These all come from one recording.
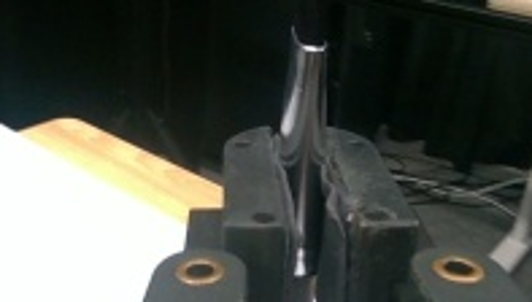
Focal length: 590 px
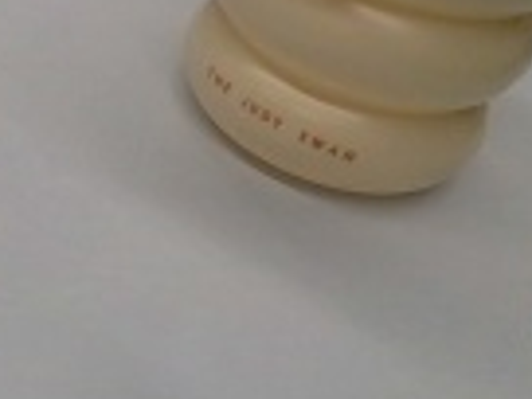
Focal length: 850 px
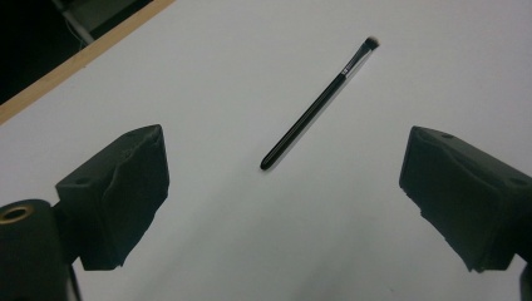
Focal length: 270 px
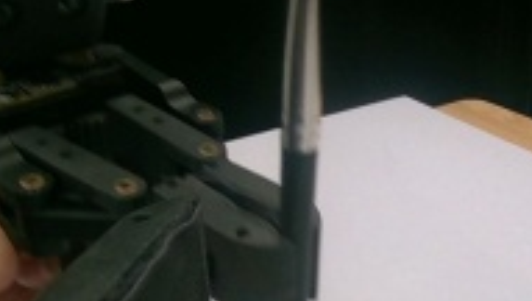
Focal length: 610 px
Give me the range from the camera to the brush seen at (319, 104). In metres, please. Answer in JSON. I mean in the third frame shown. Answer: {"value_m": 0.21}
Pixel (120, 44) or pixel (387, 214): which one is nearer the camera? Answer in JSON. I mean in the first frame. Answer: {"value": "pixel (387, 214)"}
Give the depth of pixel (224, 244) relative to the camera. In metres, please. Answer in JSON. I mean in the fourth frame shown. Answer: {"value_m": 0.14}
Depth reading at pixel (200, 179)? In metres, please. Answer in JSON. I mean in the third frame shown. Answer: {"value_m": 0.20}
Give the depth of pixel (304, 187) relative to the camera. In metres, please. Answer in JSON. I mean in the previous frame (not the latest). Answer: {"value_m": 0.18}
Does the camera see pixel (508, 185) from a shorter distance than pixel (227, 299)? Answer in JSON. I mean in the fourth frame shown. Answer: {"value": false}
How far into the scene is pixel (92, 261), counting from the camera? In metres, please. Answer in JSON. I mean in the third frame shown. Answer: {"value_m": 0.07}
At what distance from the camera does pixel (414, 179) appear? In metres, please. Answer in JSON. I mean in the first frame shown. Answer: {"value_m": 2.02}
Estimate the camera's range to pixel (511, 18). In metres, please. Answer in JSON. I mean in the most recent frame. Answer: {"value_m": 1.41}
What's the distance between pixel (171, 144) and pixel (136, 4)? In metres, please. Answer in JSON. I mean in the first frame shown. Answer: {"value_m": 0.40}
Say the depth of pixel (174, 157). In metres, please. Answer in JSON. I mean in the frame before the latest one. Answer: {"value_m": 0.22}
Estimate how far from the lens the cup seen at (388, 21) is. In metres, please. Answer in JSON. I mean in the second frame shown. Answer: {"value_m": 0.24}
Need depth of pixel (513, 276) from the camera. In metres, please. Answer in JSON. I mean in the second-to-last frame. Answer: {"value_m": 0.13}
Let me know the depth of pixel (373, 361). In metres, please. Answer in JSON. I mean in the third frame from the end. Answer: {"value_m": 0.23}
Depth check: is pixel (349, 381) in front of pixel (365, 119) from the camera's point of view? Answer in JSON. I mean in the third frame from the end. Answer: {"value": true}
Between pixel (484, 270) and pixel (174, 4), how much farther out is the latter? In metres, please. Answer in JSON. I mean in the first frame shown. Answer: {"value_m": 1.45}
